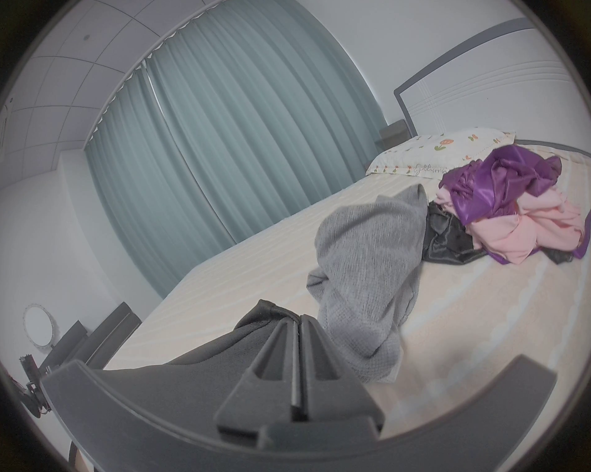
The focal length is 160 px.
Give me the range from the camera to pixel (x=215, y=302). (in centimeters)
43.6 centimetres

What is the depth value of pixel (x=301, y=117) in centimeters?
108.5 centimetres

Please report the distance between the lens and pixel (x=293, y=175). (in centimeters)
125.0 centimetres

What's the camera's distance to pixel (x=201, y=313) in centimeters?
40.8 centimetres

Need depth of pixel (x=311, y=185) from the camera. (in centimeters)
127.4 centimetres

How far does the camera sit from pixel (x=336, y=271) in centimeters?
16.9 centimetres

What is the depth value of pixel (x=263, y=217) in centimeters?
137.8 centimetres

